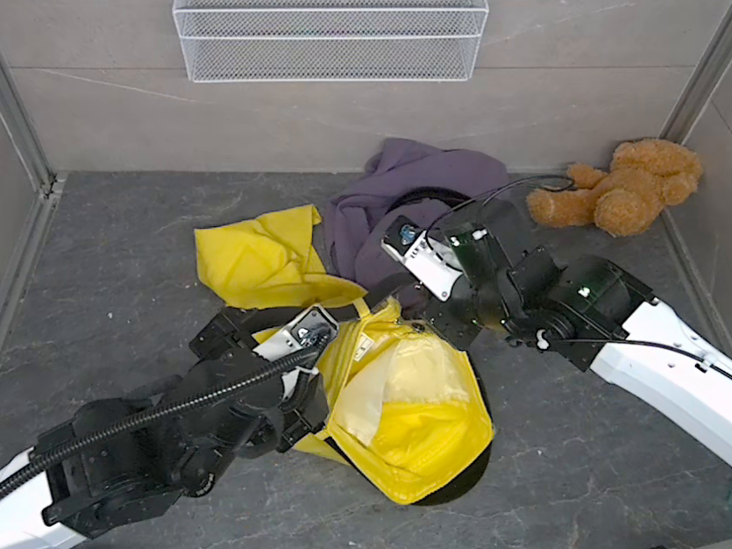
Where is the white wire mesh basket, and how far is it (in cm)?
(225, 32), 95.4 cm
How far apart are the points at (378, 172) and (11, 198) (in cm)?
68.1
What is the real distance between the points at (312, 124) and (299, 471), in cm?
60.6
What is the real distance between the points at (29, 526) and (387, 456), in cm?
53.0
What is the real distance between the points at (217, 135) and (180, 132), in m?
0.070
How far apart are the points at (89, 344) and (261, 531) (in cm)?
39.7
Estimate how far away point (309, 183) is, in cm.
121.5
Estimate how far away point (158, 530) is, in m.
0.827
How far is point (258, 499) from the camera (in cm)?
84.9
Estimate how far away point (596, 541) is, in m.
0.823
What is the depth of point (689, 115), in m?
1.135
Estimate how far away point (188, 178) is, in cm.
123.1
